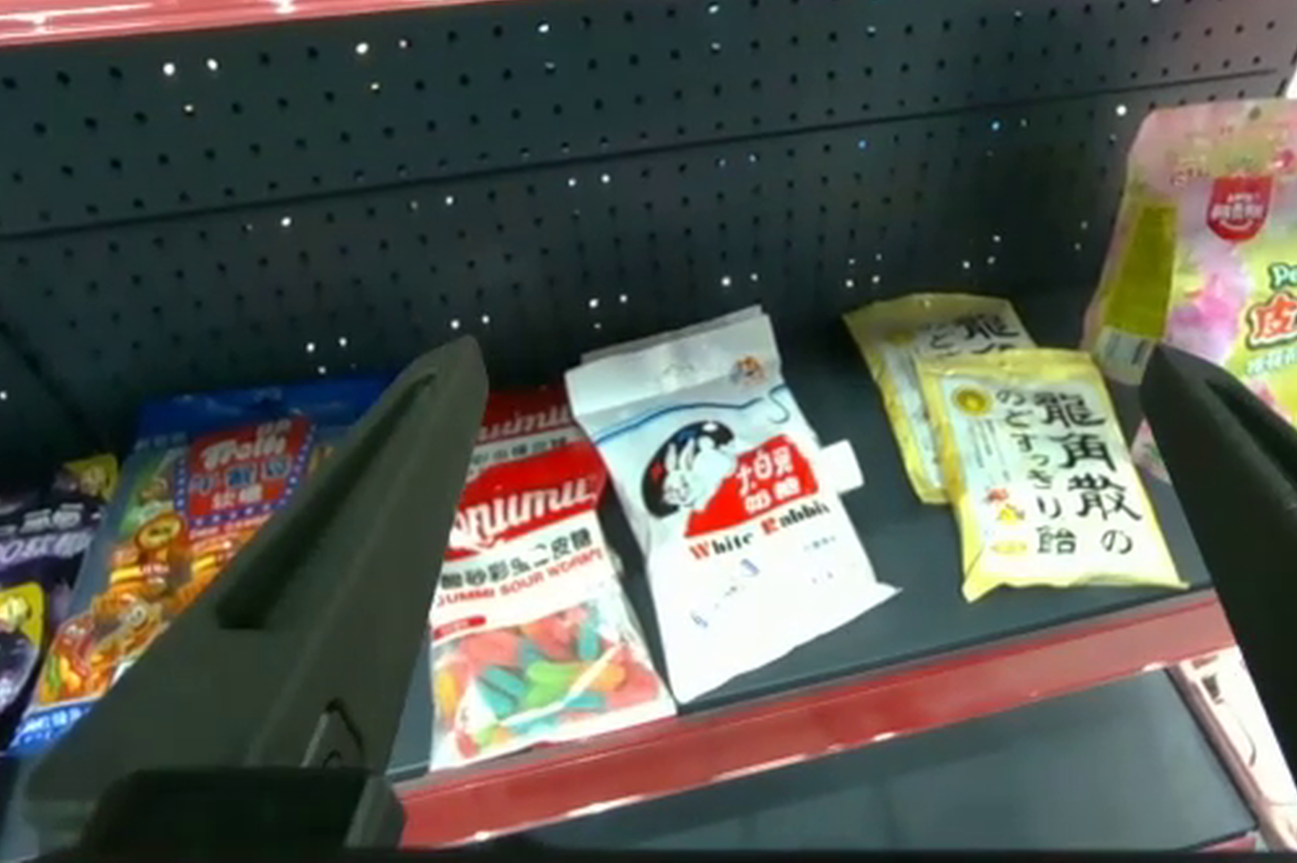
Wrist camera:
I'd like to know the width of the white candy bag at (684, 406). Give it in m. 0.13
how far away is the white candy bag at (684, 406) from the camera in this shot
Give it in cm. 55
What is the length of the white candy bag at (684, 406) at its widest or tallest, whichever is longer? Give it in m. 0.21
